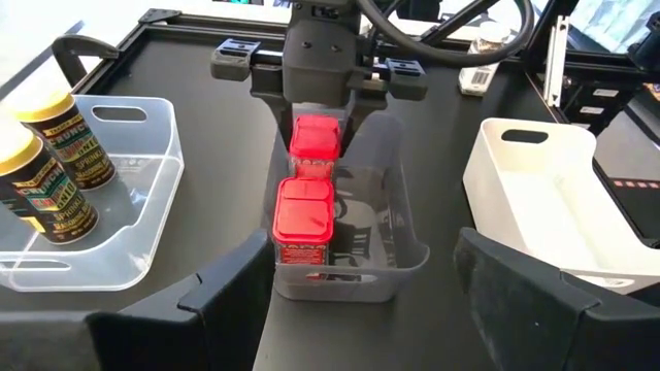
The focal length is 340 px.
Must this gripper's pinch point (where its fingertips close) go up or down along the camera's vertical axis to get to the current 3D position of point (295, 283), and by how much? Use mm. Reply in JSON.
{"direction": "down", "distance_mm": 60}

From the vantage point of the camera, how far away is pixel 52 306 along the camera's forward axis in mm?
292

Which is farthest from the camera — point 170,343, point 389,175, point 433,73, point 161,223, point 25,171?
point 433,73

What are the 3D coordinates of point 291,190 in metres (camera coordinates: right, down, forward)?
(-0.035, 0.000, 0.285)

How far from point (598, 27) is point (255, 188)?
3.280 meters

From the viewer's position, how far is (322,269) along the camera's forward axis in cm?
25.4

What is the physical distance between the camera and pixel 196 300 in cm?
6.2

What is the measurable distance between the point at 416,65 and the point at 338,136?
0.094 m

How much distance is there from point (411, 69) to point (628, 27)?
3.043 meters

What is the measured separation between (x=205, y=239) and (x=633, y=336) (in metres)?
0.347

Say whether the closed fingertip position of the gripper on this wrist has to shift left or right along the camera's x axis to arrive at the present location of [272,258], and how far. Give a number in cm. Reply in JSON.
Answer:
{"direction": "left", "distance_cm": 2.8}

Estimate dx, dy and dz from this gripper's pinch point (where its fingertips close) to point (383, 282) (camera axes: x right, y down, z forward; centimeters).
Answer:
(3.1, 5.8, 16.8)

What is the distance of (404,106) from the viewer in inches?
21.11

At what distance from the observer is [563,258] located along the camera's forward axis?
1.203 ft

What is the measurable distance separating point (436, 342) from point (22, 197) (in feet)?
1.233

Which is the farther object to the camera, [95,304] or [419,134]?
[419,134]

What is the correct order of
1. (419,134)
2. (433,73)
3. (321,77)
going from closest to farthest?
(321,77)
(419,134)
(433,73)

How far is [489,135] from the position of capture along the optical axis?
0.401 meters

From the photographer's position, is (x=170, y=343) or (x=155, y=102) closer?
(x=170, y=343)

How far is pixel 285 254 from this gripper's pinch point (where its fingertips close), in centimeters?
17.1

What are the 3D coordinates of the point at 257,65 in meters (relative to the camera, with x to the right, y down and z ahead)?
(-0.061, -0.099, 0.267)

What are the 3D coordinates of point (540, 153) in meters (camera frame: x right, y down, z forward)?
(0.263, -0.046, 0.420)

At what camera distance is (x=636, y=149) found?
1.951m

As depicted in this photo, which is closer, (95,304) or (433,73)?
(95,304)

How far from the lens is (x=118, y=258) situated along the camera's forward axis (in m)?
0.269

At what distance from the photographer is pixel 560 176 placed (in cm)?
42.6

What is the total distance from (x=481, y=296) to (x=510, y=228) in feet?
0.813
